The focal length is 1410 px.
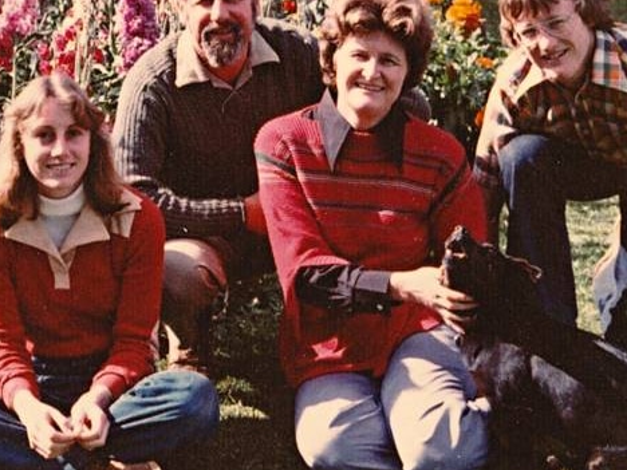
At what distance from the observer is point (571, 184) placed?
479cm

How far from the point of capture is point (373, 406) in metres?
4.13

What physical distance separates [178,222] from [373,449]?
3.42ft

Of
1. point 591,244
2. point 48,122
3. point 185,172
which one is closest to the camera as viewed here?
point 48,122

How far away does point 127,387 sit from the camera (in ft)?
13.0

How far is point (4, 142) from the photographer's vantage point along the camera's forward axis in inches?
155

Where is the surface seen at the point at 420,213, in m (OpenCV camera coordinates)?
(0.32, -0.06, 4.19)

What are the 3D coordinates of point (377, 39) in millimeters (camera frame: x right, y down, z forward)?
(184, -566, 4069)

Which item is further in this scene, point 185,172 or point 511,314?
point 185,172

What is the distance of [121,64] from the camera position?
5.17 meters

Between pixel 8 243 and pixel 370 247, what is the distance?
105 cm

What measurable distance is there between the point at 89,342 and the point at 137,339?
0.48 feet

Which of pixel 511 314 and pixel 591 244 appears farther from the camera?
pixel 591 244

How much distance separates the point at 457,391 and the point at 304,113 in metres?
0.95

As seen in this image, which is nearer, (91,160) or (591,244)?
(91,160)

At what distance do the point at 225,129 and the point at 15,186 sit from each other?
3.13 ft

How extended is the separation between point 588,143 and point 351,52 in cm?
103

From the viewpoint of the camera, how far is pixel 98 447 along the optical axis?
3888 mm

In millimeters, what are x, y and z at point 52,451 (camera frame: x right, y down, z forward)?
(-687, 572, 3721)

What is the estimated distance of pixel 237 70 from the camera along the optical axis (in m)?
4.66

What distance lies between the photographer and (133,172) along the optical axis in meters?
4.53

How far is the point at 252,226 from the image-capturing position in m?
4.60

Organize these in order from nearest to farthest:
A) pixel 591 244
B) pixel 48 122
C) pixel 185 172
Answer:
1. pixel 48 122
2. pixel 185 172
3. pixel 591 244
